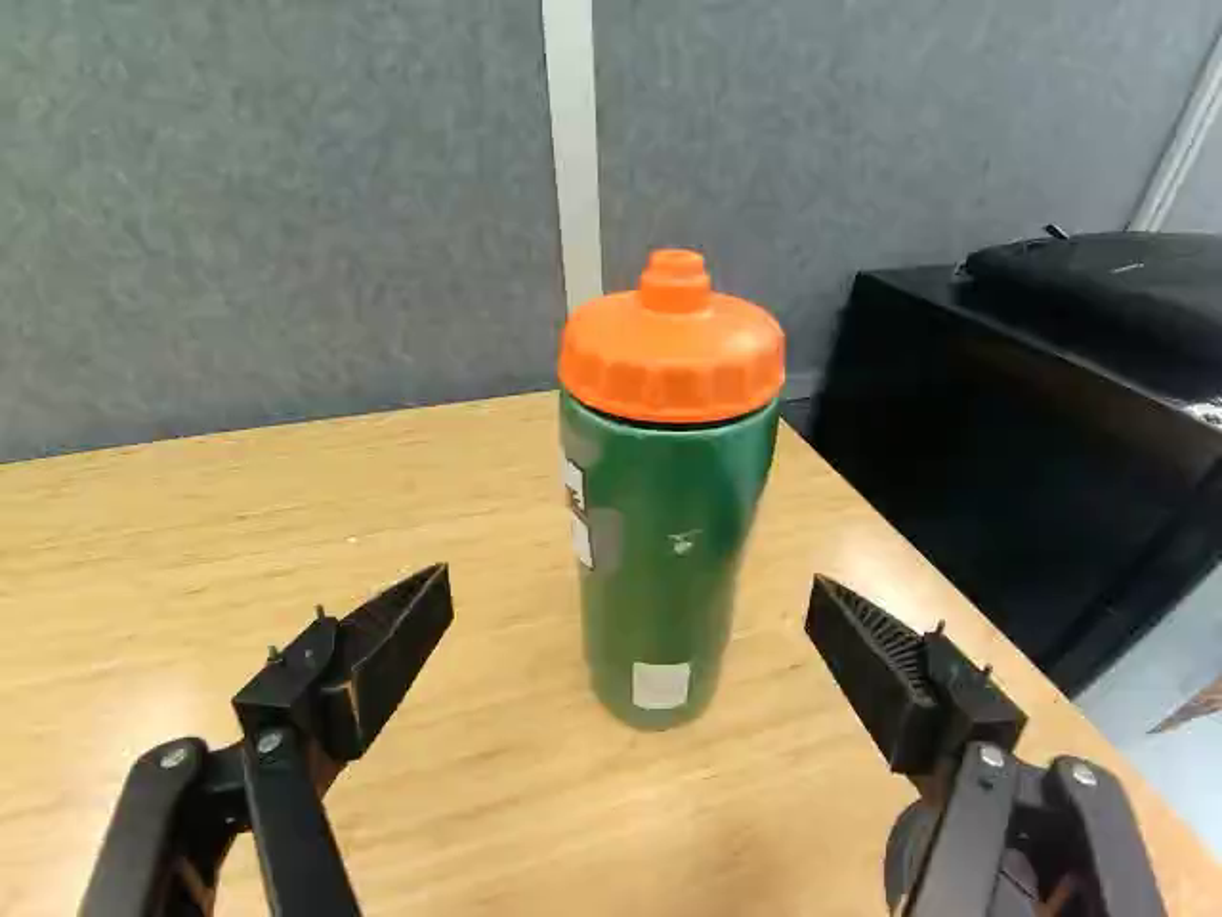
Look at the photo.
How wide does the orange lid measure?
Roughly 61 millimetres.

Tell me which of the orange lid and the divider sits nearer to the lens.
The orange lid.

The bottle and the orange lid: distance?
Roughly 53 millimetres.

